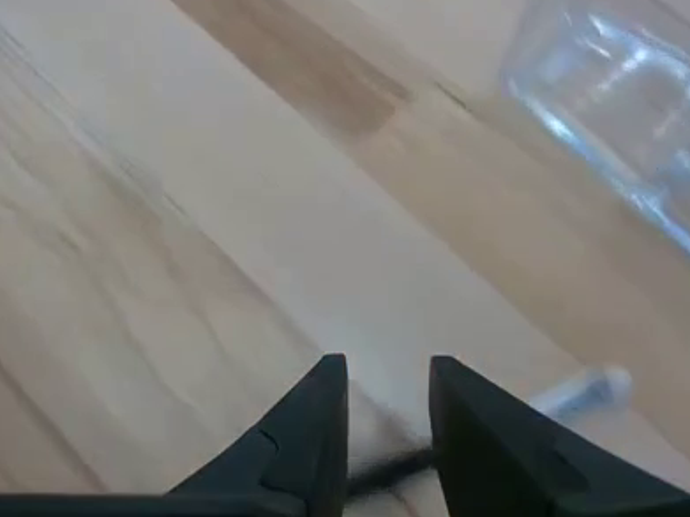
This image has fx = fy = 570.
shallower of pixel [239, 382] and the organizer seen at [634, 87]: pixel [239, 382]
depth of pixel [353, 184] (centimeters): 15
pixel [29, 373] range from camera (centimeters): 12
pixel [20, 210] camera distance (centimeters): 14
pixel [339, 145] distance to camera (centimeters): 16
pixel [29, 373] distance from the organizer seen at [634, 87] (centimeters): 19
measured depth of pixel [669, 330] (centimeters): 15
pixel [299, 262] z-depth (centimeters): 14
